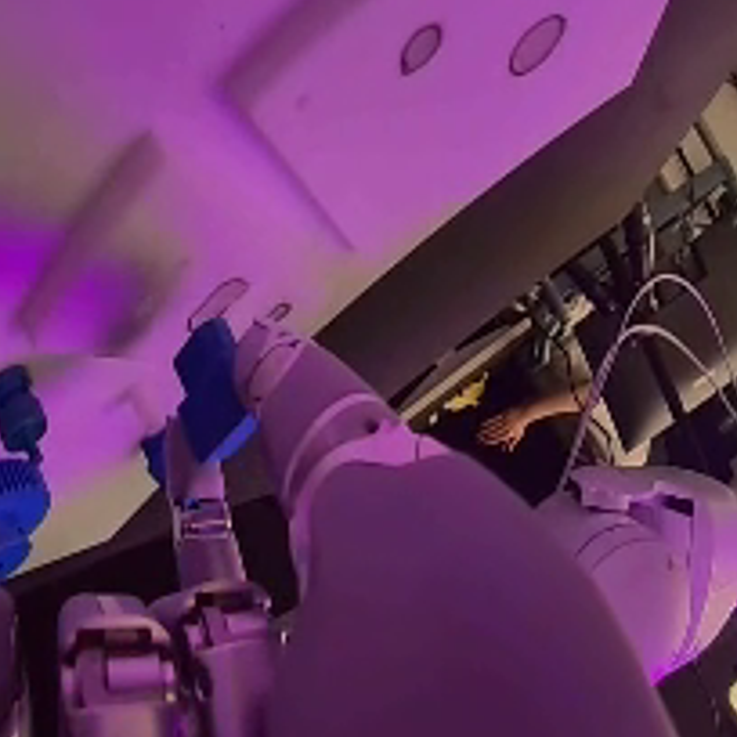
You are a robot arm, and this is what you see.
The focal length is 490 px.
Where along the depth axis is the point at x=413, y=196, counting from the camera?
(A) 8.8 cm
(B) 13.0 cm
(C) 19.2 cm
(C) 19.2 cm
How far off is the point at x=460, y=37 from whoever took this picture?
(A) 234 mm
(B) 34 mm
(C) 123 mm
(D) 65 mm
(C) 123 mm
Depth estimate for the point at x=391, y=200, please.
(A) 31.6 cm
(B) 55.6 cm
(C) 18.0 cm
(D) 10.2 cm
(C) 18.0 cm
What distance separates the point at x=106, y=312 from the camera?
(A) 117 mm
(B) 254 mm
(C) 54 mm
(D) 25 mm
(A) 117 mm
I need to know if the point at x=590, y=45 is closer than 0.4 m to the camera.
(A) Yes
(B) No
(A) Yes
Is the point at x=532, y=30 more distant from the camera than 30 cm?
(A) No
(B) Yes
(A) No
